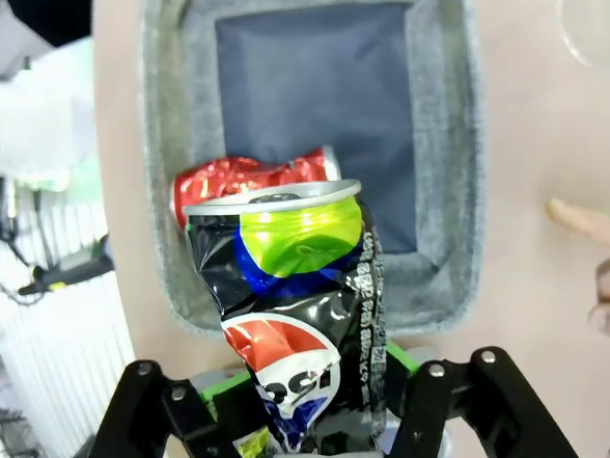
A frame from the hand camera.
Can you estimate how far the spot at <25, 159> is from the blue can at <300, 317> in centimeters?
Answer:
roughly 46.2 cm
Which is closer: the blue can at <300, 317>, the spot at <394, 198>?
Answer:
the blue can at <300, 317>
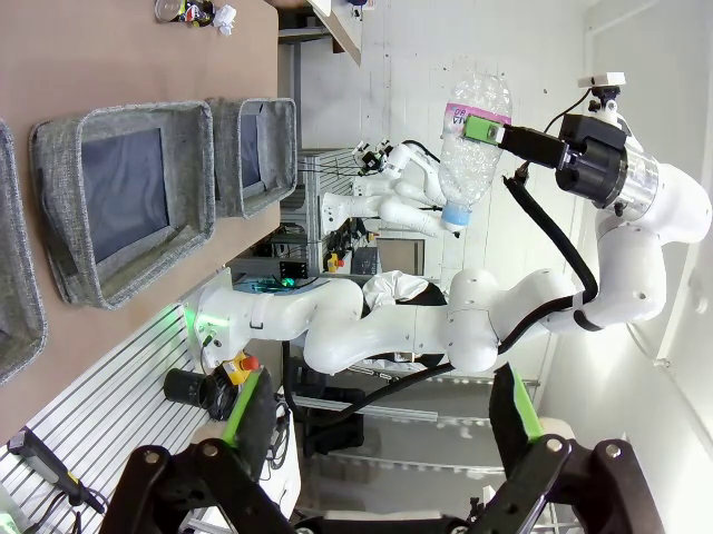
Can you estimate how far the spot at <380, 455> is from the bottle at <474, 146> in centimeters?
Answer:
roughly 332.5 cm
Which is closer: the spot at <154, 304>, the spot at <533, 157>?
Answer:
the spot at <533, 157>
